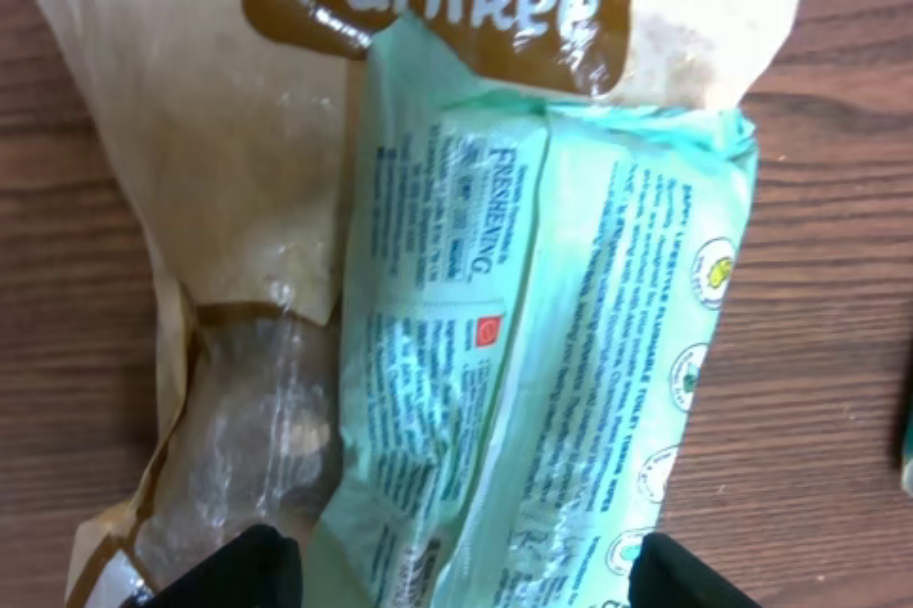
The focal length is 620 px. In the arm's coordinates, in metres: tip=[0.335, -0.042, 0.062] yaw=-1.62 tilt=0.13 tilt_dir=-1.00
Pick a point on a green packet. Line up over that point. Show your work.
Green packet: pixel (554, 211)
Where the gripper would land: (445, 495)
Gap right in the image ≈ 0.018 m
Gap up in the image ≈ 0.051 m
Image right, in the arm's axes = (cos(yaw), sin(yaw)) = (cos(-1.62), sin(-1.62)) = (-0.049, -0.999)
Image up, in the arm's axes = (-sin(yaw), cos(yaw)) = (0.999, -0.049)
Move = gap right · image right + gap up · image up = 0.018 · (-0.049, -0.999) + 0.051 · (0.999, -0.049) = (0.050, -0.020) m
Target = tip + move = (0.335, -0.042) + (0.050, -0.020) = (0.385, -0.062) m
Distance to move = √(0.050² + (-0.020)²) = 0.054 m
Already lined up (within 0.02 m)? 0.054 ≥ 0.02, so no
